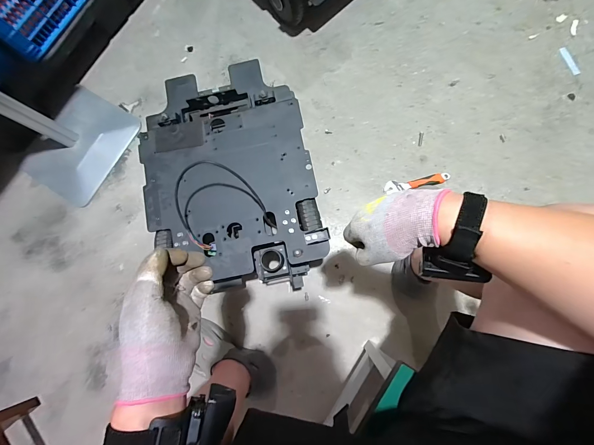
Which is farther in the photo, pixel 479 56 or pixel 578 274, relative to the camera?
pixel 479 56

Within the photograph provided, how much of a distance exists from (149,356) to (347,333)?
0.634m

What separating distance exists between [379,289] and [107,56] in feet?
3.952

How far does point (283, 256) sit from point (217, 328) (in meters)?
0.302

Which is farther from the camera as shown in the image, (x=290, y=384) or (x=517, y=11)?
(x=517, y=11)

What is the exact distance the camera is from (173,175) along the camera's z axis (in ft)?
2.444

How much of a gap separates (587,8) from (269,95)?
0.989m

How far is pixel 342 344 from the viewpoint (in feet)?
2.608

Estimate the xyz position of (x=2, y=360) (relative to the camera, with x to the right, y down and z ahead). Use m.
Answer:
(-0.861, 0.404, 0.851)

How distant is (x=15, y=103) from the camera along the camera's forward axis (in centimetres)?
76.7

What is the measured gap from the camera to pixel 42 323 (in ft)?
2.714

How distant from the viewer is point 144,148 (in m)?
0.753

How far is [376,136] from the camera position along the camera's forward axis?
878 millimetres

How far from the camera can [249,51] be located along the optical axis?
3.166 ft

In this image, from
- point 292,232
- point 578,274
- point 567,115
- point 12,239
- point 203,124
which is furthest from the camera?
point 12,239

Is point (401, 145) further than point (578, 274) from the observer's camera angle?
Yes

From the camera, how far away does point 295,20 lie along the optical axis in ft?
2.912

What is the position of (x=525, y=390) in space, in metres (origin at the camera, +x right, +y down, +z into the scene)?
(0.247, 0.182, 0.315)

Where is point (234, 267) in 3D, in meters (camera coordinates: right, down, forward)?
(-0.146, 0.105, 0.684)

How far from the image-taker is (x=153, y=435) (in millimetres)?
249

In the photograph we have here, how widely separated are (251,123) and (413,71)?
0.552 meters

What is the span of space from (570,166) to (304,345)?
90.2 centimetres

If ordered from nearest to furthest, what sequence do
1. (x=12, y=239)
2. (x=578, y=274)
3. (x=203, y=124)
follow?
1. (x=578, y=274)
2. (x=203, y=124)
3. (x=12, y=239)
